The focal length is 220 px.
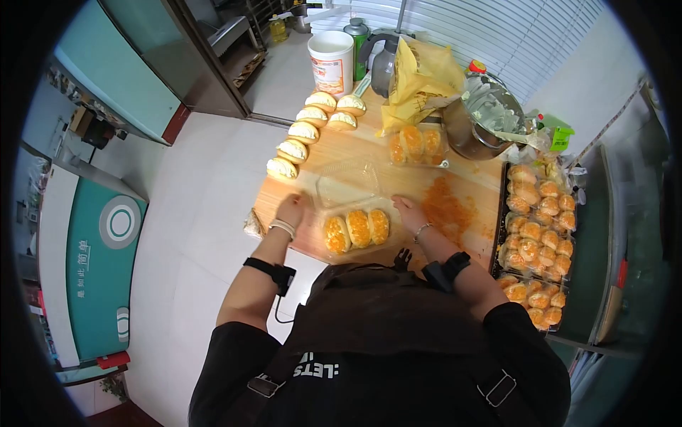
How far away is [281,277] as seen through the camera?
41.7cm

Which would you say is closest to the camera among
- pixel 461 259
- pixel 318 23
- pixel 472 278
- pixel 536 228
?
pixel 472 278

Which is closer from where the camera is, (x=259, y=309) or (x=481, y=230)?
(x=259, y=309)

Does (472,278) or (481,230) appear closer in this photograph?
(472,278)

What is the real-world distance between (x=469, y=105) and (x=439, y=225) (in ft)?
1.360

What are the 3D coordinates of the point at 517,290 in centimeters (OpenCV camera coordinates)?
(49.0, 22.6, 44.7)

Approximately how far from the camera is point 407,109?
0.533 meters

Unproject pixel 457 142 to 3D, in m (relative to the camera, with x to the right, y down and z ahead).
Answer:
(0.329, -0.202, 0.560)

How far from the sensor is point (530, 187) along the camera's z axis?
0.503m

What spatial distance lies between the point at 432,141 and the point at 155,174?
214.2 centimetres

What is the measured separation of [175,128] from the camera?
143.3 centimetres

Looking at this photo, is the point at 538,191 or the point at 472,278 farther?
the point at 538,191

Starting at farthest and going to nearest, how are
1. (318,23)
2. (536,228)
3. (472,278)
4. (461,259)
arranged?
1. (318,23)
2. (536,228)
3. (461,259)
4. (472,278)

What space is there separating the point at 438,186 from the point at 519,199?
29.3cm

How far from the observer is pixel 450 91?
40.6 cm

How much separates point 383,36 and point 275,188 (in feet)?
1.728

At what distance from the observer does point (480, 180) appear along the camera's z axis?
60.2cm

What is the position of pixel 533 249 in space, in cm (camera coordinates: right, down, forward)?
(56.1, 11.7, 46.2)

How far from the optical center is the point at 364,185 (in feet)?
1.988

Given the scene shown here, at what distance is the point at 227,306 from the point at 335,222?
0.321 meters

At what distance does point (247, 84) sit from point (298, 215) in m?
1.672

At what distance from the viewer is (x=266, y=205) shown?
23.52 inches

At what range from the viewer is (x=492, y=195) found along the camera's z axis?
593 mm
